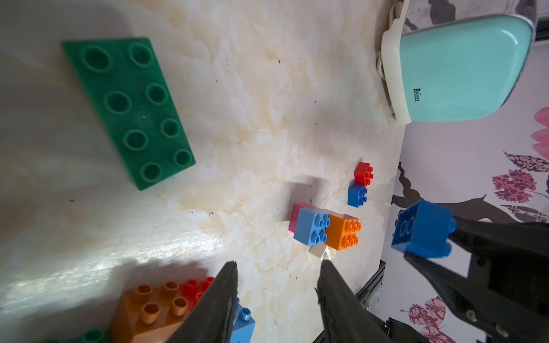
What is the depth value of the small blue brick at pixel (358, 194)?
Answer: 33.7 centimetres
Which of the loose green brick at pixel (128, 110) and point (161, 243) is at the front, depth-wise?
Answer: The loose green brick at pixel (128, 110)
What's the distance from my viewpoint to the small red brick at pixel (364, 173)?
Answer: 34.6 centimetres
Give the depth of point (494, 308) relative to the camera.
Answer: 12.5 centimetres
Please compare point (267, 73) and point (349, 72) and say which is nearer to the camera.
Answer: Point (267, 73)
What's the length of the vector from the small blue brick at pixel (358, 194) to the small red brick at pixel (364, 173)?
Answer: 3.8 centimetres
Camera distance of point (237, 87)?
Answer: 14.8 centimetres
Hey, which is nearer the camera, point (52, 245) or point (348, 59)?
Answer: Point (52, 245)
